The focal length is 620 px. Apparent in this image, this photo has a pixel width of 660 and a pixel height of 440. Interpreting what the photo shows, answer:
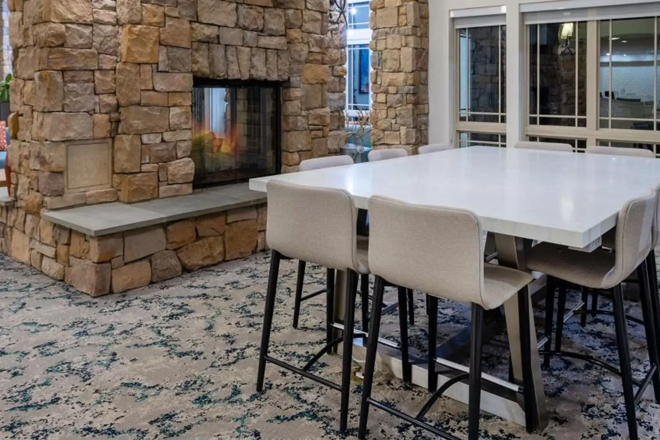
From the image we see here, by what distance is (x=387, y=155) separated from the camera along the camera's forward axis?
3576 mm

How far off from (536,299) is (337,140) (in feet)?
8.11

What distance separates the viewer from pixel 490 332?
120 inches

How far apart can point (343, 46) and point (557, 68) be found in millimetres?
2279

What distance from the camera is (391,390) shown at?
2512mm

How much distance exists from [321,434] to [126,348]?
115cm

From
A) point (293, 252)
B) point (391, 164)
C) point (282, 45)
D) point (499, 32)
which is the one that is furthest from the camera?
point (499, 32)

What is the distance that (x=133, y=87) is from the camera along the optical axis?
394 centimetres

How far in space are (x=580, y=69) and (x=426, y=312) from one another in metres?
3.77

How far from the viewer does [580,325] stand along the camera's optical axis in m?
3.17

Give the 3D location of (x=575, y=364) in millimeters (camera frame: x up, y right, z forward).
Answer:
(-619, 1068, 2747)

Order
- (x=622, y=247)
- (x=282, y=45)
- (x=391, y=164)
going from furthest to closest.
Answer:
(x=282, y=45) → (x=391, y=164) → (x=622, y=247)

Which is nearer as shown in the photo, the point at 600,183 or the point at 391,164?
the point at 600,183

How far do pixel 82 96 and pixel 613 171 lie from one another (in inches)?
120

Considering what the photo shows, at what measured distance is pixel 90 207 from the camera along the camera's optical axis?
392cm

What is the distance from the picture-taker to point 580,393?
2.48m

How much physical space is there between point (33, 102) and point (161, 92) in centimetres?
77

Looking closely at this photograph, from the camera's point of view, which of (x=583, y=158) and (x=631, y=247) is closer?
(x=631, y=247)

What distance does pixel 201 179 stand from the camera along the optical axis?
462 cm

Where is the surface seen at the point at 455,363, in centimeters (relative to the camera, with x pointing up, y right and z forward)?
(-58, 51, 259)

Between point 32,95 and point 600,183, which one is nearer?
point 600,183

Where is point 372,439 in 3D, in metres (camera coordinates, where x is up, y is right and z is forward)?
(-0.73, 0.14, 2.17)

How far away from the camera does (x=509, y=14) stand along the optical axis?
617cm
